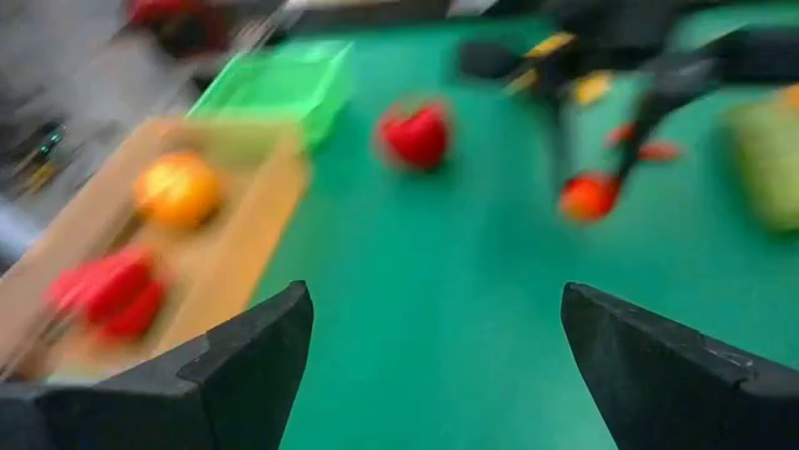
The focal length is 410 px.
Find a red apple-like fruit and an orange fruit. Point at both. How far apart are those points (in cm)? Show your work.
Red apple-like fruit: pixel (415, 135), depth ≈ 34.7 cm
Orange fruit: pixel (176, 188), depth ≈ 37.0 cm
Offset across the image ≈ 22.3 cm
Depth offset = 37.0 - 34.7 = 2.3 cm
Total distance = sqrt(offset across the image^2 + depth offset^2) = sqrt(22.3^2 + 2.3^2) = 22.4 cm
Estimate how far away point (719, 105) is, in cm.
36.2
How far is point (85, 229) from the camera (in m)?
0.38
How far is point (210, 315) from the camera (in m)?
0.30
